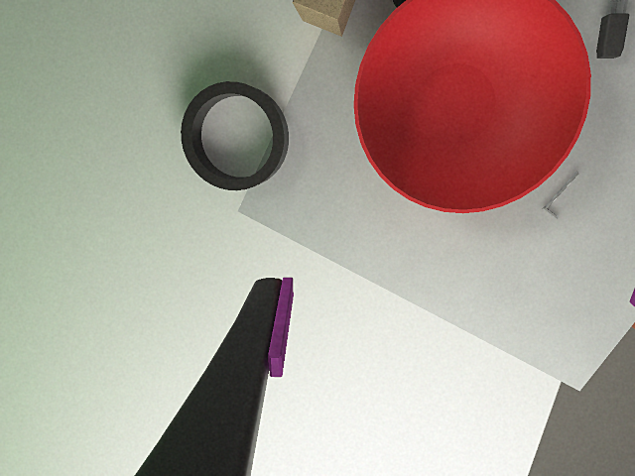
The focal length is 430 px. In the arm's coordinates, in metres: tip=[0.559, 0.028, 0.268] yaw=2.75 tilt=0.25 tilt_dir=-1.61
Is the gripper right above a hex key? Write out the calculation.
Hex key: at (558, 193)
Going straight down, the gripper lands at: (393, 176)
Gap right in the image ~ 0.150 m
Gap up in the image ~ -0.016 m
Image right, in the arm's axes = (cos(yaw), sin(yaw)) = (cos(2.75), sin(2.75)) = (-0.924, 0.382)
Image up, in the arm's axes = (-sin(yaw), cos(yaw)) = (-0.382, -0.924)
Move = gap right * image right + gap up * image up = 0.150 * (-0.924, 0.382) + (-0.016) * (-0.382, -0.924) = (-0.132, 0.072) m
Goal = tip + move = (0.559, 0.028) + (-0.132, 0.072) = (0.427, 0.100) m
Distance to move = sqrt((-0.132)**2 + 0.072**2) = 0.150 m
Lined up (within 0.02 m)? 0.150 >= 0.02, so no
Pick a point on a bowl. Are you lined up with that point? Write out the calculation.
Bowl: at (471, 99)
Going straight down, the gripper lands at: (393, 176)
Gap right in the image ~ 0.067 m
Gap up in the image ~ 0.066 m
Image right, in the arm's axes = (cos(yaw), sin(yaw)) = (cos(2.75), sin(2.75)) = (-0.924, 0.382)
Image up, in the arm's axes = (-sin(yaw), cos(yaw)) = (-0.382, -0.924)
Move = gap right * image right + gap up * image up = 0.067 * (-0.924, 0.382) + 0.066 * (-0.382, -0.924) = (-0.087, -0.035) m
Goal = tip + move = (0.559, 0.028) + (-0.087, -0.035) = (0.472, -0.007) m
Distance to move = sqrt((-0.087)**2 + (-0.035)**2) = 0.094 m
Lined up (within 0.02 m)? 0.094 >= 0.02, so no
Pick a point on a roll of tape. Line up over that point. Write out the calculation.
Roll of tape: at (195, 141)
Going straight down, the gripper lands at: (393, 176)
Gap right in the image ~ -0.182 m
Gap up in the image ~ 0.028 m
Image right, in the arm's axes = (cos(yaw), sin(yaw)) = (cos(2.75), sin(2.75)) = (-0.924, 0.382)
Image up, in the arm's axes = (-sin(yaw), cos(yaw)) = (-0.382, -0.924)
Move = gap right * image right + gap up * image up = -0.182 * (-0.924, 0.382) + 0.028 * (-0.382, -0.924) = (0.157, -0.095) m
Goal = tip + move = (0.559, 0.028) + (0.157, -0.095) = (0.716, -0.067) m
Distance to move = sqrt(0.157**2 + (-0.095)**2) = 0.184 m
Already lined up (within 0.02 m)? 0.184 >= 0.02, so no
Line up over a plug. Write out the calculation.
Plug: at (613, 30)
Going straight down, the gripper lands at: (393, 176)
Gap right in the image ~ 0.171 m
Gap up in the image ~ 0.118 m
Image right, in the arm's axes = (cos(yaw), sin(yaw)) = (cos(2.75), sin(2.75)) = (-0.924, 0.382)
Image up, in the arm's axes = (-sin(yaw), cos(yaw)) = (-0.382, -0.924)
Move = gap right * image right + gap up * image up = 0.171 * (-0.924, 0.382) + 0.118 * (-0.382, -0.924) = (-0.203, -0.044) m
Goal = tip + move = (0.559, 0.028) + (-0.203, -0.044) = (0.356, -0.016) m
Distance to move = sqrt((-0.203)**2 + (-0.044)**2) = 0.208 m
Already lined up (within 0.02 m)? 0.208 >= 0.02, so no
